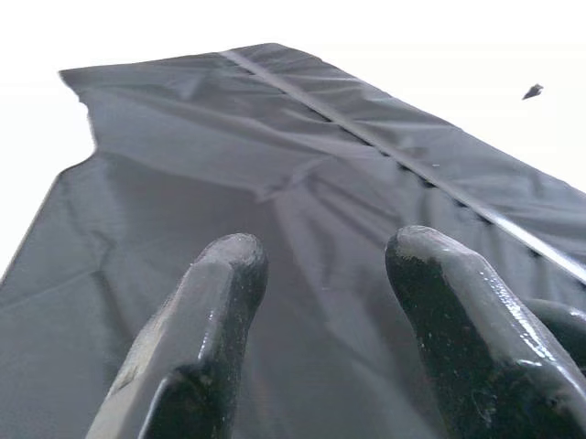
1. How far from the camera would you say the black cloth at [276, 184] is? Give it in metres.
Around 0.244 m
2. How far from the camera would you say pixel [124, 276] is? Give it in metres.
Around 0.193 m
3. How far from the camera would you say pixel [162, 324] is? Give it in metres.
Around 0.062 m
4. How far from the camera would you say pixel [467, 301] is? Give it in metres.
Around 0.063 m
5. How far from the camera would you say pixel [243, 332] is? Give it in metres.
Around 0.073 m
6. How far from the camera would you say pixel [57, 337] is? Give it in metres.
Around 0.167 m
